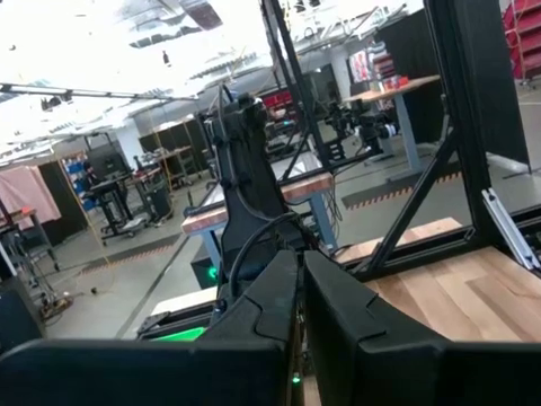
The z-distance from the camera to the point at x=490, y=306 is 54 cm.
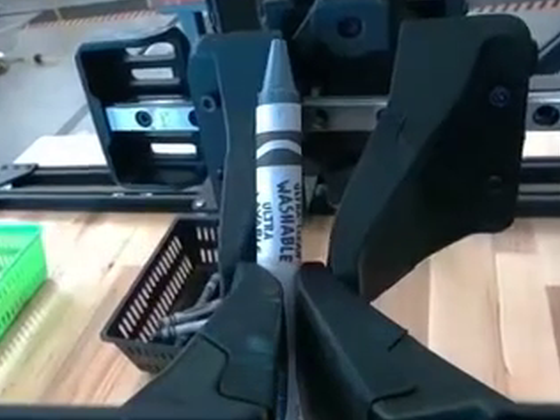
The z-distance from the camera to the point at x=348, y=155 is 18 cm.
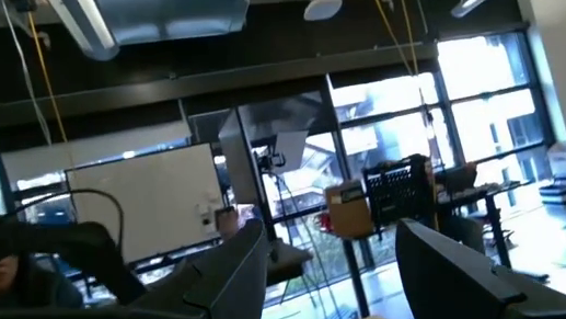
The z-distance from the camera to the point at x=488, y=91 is 454 cm.
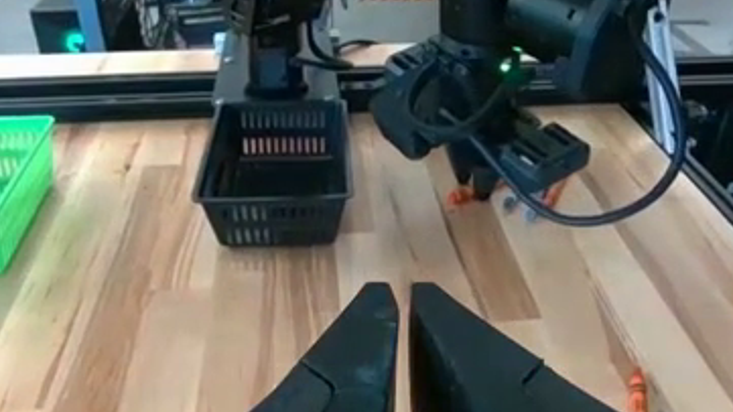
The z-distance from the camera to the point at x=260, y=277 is 47 cm.
